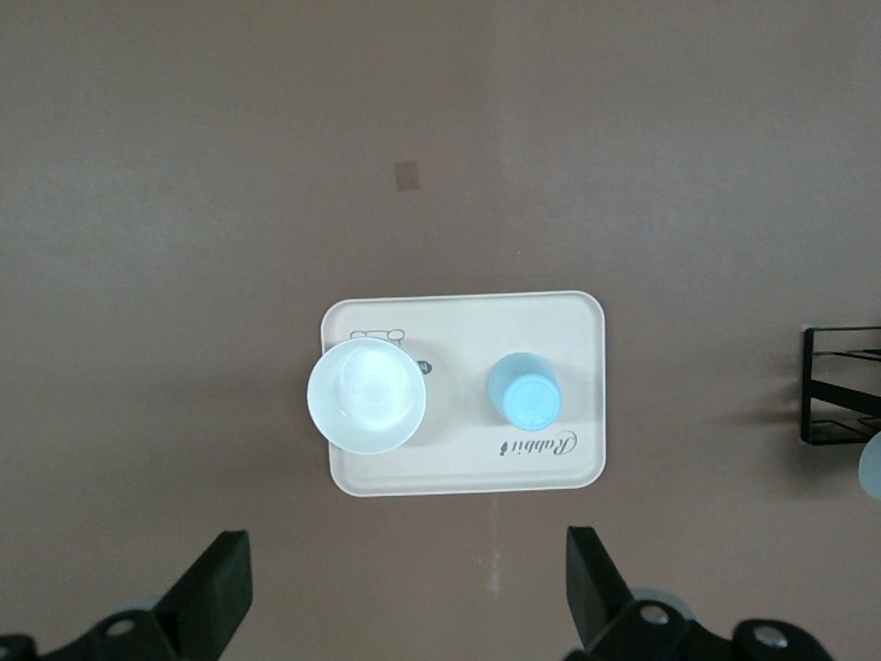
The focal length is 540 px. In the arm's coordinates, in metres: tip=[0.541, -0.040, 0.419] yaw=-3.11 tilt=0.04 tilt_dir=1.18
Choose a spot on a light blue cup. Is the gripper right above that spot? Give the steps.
Light blue cup: at (521, 384)
Going straight down, the gripper lands at: (442, 345)
Gap right in the image: about 0.075 m
Gap up in the image: about -0.025 m
Image right, in the arm's axes = (cos(yaw), sin(yaw)) = (cos(-3.11), sin(-3.11)) = (-1.000, -0.032)
Image up, in the arm's axes = (-sin(yaw), cos(yaw)) = (0.032, -1.000)
Move = gap right * image right + gap up * image up = 0.075 * (-1.000, -0.032) + (-0.025) * (0.032, -1.000) = (-0.076, 0.023) m
New position = tip + move = (0.541, -0.040) + (-0.076, 0.023) = (0.465, -0.017) m
Distance to move = sqrt((-0.076)^2 + 0.023^2) = 0.079 m
Lined up (within 0.02 m)? 0.079 >= 0.02, so no
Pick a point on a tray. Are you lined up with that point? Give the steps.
Tray: at (465, 450)
Going straight down, the gripper lands at: (442, 345)
Gap right in the image: about 0.025 m
Gap up in the image: about -0.120 m
Image right, in the arm's axes = (cos(yaw), sin(yaw)) = (cos(-3.11), sin(-3.11)) = (-1.000, -0.032)
Image up, in the arm's axes = (-sin(yaw), cos(yaw)) = (0.032, -1.000)
Move = gap right * image right + gap up * image up = 0.025 * (-1.000, -0.032) + (-0.120) * (0.032, -1.000) = (-0.029, 0.119) m
New position = tip + move = (0.541, -0.040) + (-0.029, 0.119) = (0.512, 0.079) m
Distance to move = sqrt((-0.029)^2 + 0.119^2) = 0.122 m
Lined up (within 0.02 m)? 0.122 >= 0.02, so no
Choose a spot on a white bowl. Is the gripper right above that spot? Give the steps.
White bowl: at (365, 395)
Going straight down, the gripper lands at: (442, 345)
Gap right in the image: about -0.083 m
Gap up in the image: about -0.051 m
Image right, in the arm's axes = (cos(yaw), sin(yaw)) = (cos(-3.11), sin(-3.11)) = (-1.000, -0.032)
Image up, in the arm's axes = (-sin(yaw), cos(yaw)) = (0.032, -1.000)
Move = gap right * image right + gap up * image up = -0.083 * (-1.000, -0.032) + (-0.051) * (0.032, -1.000) = (0.081, 0.054) m
New position = tip + move = (0.541, -0.040) + (0.081, 0.054) = (0.622, 0.014) m
Distance to move = sqrt(0.081^2 + 0.054^2) = 0.097 m
Lined up (within 0.02 m)? 0.097 >= 0.02, so no
